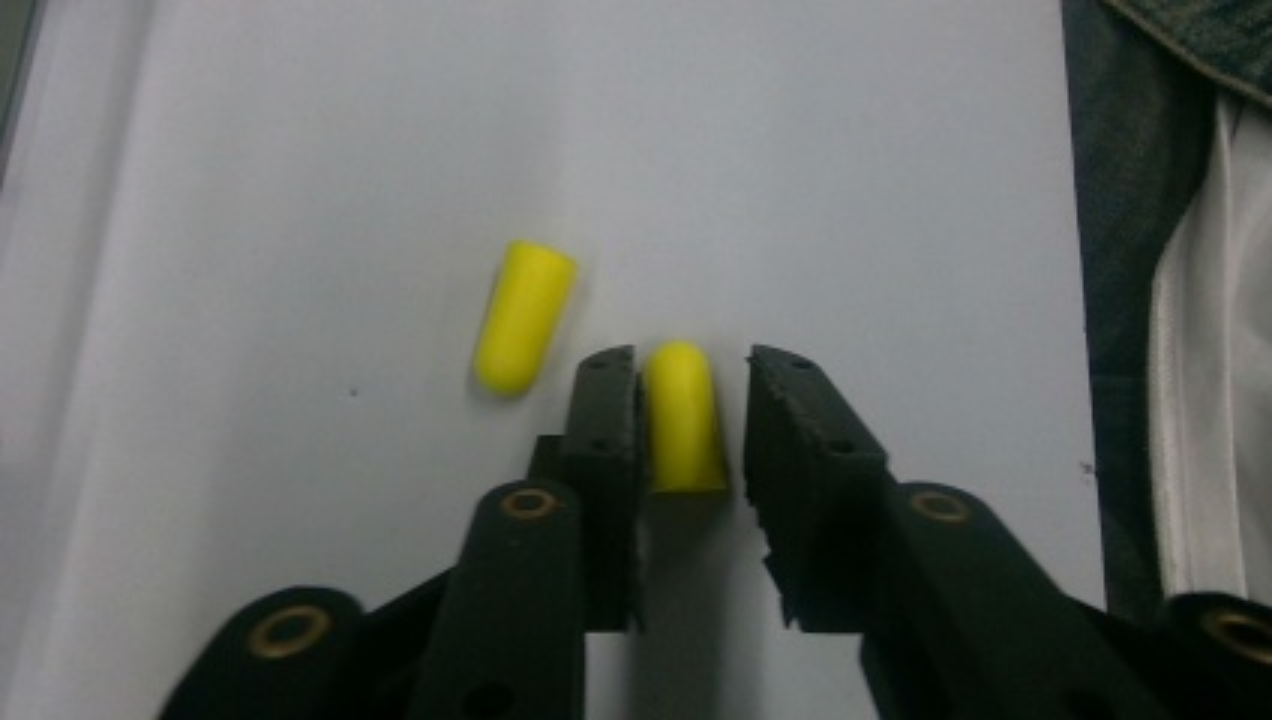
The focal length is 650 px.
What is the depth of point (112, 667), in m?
0.105
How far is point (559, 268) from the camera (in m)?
0.109
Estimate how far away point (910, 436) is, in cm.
11.9
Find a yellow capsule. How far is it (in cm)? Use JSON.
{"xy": [535, 277], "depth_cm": 10.8}
